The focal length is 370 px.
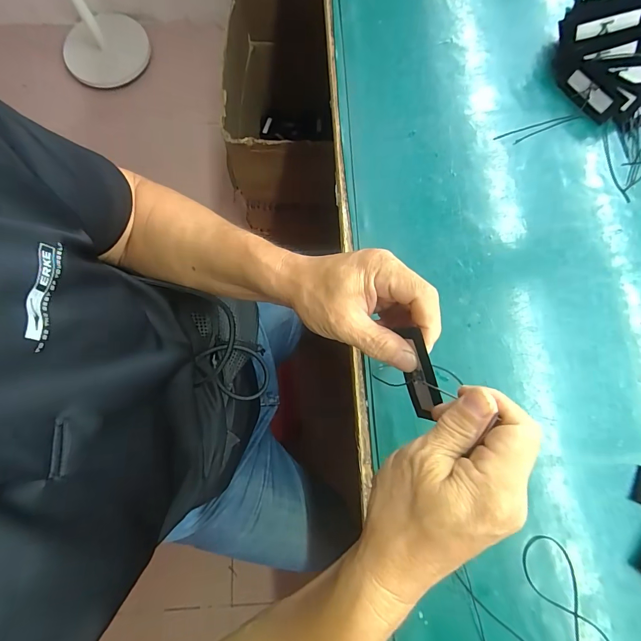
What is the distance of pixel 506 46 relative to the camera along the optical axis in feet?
1.466

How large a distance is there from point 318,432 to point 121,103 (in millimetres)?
1362

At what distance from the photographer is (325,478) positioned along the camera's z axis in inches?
37.69

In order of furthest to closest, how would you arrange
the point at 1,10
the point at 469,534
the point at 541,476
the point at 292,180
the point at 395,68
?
1. the point at 1,10
2. the point at 292,180
3. the point at 395,68
4. the point at 541,476
5. the point at 469,534

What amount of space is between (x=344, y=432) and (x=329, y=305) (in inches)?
31.52

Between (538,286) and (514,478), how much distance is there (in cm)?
25.8

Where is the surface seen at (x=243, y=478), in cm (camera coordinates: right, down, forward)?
(-11.1, 22.8, 53.2)

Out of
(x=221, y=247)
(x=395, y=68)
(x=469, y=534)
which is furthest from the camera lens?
(x=395, y=68)

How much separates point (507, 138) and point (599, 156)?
0.107 meters

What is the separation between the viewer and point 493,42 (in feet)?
1.465

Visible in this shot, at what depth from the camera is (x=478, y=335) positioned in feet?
1.210

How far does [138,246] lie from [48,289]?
0.488 ft

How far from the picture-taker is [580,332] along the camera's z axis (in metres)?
0.375

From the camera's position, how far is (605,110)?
413mm

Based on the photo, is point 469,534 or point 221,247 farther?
point 221,247

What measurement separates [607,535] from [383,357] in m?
0.285

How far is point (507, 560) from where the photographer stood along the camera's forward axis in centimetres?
32.8

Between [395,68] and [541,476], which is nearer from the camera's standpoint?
[541,476]

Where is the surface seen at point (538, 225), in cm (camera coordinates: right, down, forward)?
(23.5, -10.2, 39.6)

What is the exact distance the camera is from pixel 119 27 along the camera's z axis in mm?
1321

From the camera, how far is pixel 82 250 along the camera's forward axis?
0.816ft

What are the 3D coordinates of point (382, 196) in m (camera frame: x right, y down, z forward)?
(0.068, -0.134, 0.399)

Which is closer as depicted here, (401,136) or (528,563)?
(528,563)
